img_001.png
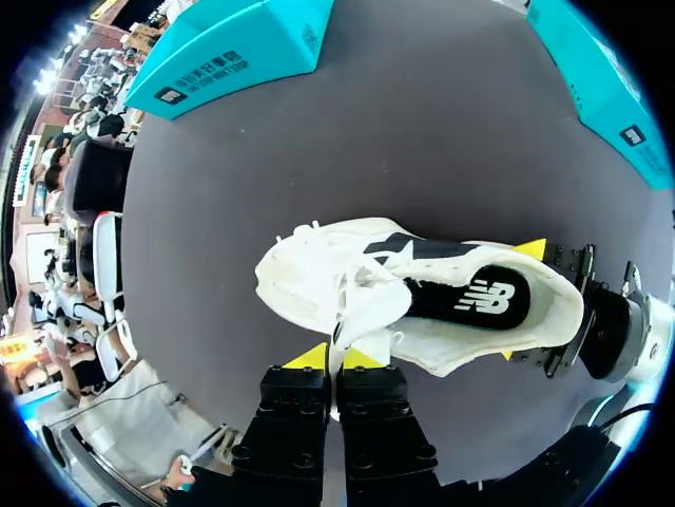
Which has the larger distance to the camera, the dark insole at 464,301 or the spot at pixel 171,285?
Between the dark insole at 464,301 and the spot at pixel 171,285, the more distant from the lens is the spot at pixel 171,285.
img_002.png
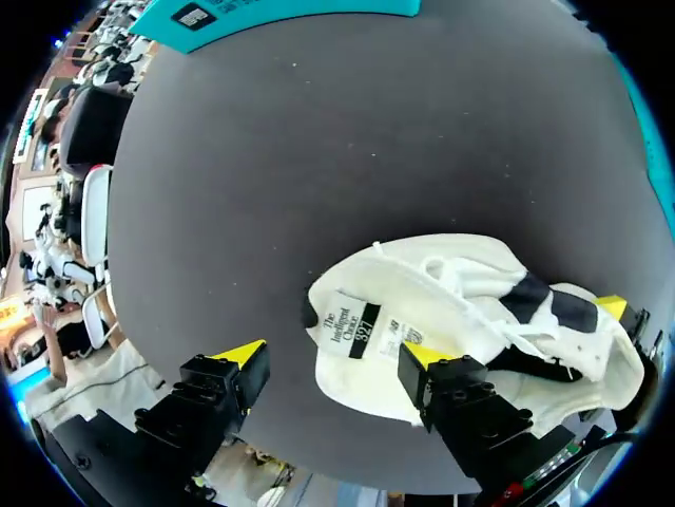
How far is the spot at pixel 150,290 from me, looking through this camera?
The spot at pixel 150,290 lies at roughly 27.4 cm from the camera.
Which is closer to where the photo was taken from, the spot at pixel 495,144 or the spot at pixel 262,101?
Weighing the spot at pixel 495,144 against the spot at pixel 262,101 for camera distance, the nearer is the spot at pixel 495,144.
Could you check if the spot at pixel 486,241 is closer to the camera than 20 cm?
Yes
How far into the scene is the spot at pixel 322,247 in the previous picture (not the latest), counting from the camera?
The spot at pixel 322,247 in the previous picture (not the latest) lies at roughly 17.9 cm from the camera.
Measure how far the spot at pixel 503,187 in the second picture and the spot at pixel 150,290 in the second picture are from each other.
A string stretched from the spot at pixel 503,187 in the second picture to the spot at pixel 150,290 in the second picture would measure 47.1 cm.
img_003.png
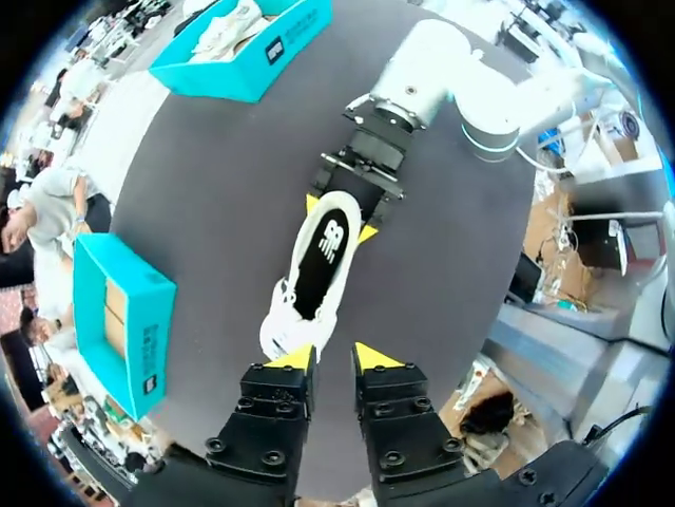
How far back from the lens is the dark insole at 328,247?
The dark insole at 328,247 lies at roughly 32.8 cm from the camera.
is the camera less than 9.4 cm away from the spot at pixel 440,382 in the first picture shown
No
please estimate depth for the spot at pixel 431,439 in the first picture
The distance between the lens and the spot at pixel 431,439 in the first picture is 22.1 cm.
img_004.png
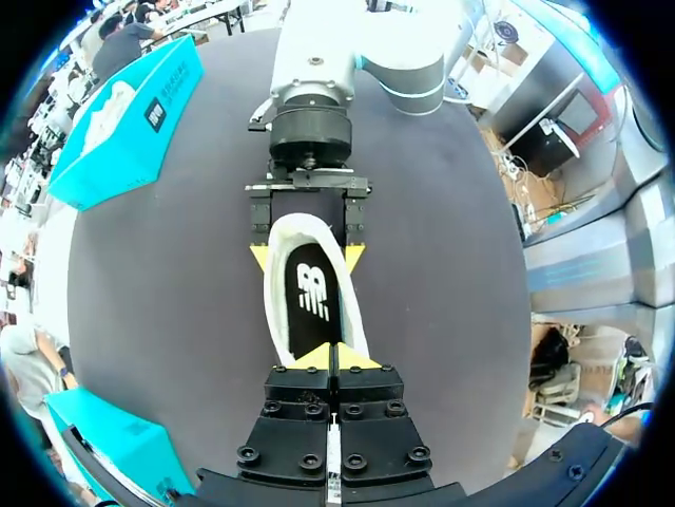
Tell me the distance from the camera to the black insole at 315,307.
The distance between the lens and the black insole at 315,307 is 22.4 cm.
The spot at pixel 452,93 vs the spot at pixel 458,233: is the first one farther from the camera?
Yes
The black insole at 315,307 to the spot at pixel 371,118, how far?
As the crow flies, the black insole at 315,307 to the spot at pixel 371,118 is 32.3 cm.
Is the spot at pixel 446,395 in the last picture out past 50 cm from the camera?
No
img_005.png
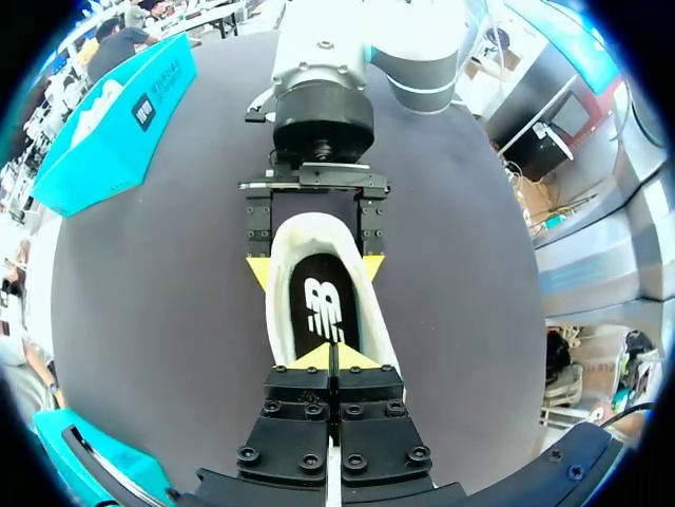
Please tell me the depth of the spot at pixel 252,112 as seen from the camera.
The spot at pixel 252,112 is at a depth of 16.8 cm.
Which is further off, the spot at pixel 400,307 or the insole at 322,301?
Of the pair the spot at pixel 400,307 and the insole at 322,301, the one farther out is the spot at pixel 400,307.
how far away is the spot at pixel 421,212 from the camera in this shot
In this image, the depth of the spot at pixel 421,212 is roughly 26.6 cm.
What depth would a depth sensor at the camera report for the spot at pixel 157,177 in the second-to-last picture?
The z-distance from the camera to the spot at pixel 157,177 in the second-to-last picture is 27.7 cm.
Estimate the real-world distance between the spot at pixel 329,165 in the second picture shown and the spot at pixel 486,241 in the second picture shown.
The distance of the spot at pixel 329,165 in the second picture shown from the spot at pixel 486,241 in the second picture shown is about 12.7 cm.
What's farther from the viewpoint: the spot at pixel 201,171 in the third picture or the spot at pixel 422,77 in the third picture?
In terms of distance to the camera, between the spot at pixel 201,171 in the third picture and the spot at pixel 422,77 in the third picture the larger belongs to the spot at pixel 201,171 in the third picture.
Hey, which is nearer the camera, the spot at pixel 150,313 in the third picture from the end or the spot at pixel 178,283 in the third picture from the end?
Of the spot at pixel 178,283 in the third picture from the end and the spot at pixel 150,313 in the third picture from the end, the one nearer the lens is the spot at pixel 150,313 in the third picture from the end.
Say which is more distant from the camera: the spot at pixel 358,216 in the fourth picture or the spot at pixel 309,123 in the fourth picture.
Measured from the camera, the farther of the spot at pixel 358,216 in the fourth picture and the spot at pixel 309,123 in the fourth picture is the spot at pixel 358,216 in the fourth picture.
